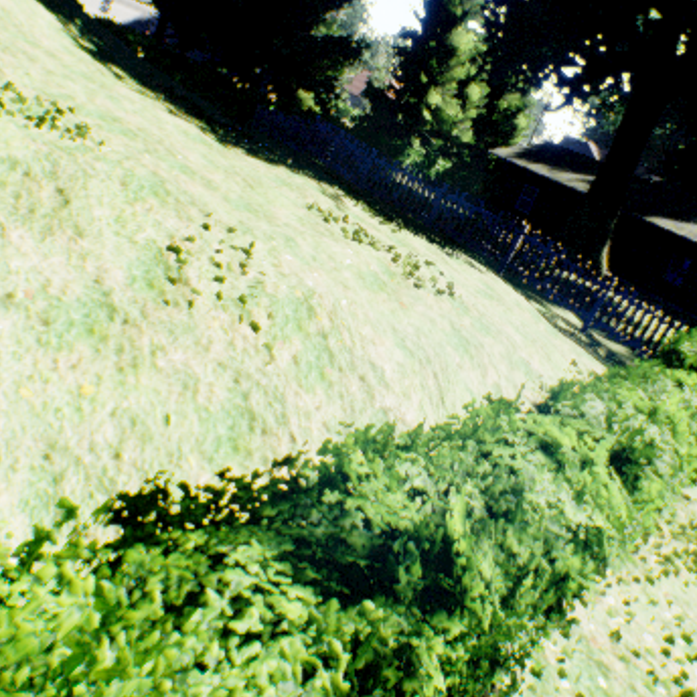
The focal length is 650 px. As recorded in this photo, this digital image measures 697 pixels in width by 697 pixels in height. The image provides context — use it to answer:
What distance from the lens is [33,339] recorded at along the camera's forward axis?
17.4 ft

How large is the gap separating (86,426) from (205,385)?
3.45 feet

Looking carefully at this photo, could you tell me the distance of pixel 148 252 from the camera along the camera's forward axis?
6398mm

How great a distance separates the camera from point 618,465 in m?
5.36

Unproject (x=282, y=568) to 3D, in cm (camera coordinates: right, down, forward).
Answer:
(-22, 79, 267)

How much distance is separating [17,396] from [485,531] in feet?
11.3

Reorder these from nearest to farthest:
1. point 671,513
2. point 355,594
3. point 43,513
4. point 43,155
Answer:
point 355,594, point 43,513, point 43,155, point 671,513

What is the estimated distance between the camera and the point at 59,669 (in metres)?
2.00

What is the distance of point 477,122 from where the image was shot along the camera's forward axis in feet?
159

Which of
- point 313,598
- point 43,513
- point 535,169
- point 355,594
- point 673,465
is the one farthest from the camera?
point 535,169

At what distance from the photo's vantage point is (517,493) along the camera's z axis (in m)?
3.99

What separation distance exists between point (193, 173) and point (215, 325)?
118 inches

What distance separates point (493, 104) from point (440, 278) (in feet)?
139

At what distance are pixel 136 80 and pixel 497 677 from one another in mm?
11908

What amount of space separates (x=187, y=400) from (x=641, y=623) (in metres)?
4.69

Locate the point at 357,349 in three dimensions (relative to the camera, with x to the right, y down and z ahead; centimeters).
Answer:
(14, -3, 740)

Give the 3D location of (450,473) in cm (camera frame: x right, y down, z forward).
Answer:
(65, 74, 410)

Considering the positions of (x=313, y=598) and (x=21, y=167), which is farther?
(x=21, y=167)

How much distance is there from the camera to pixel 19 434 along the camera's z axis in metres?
4.92

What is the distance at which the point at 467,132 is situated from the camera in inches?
1757

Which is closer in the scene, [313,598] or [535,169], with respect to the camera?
[313,598]

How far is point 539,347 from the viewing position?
1117 cm

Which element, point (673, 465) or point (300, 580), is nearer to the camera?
point (300, 580)
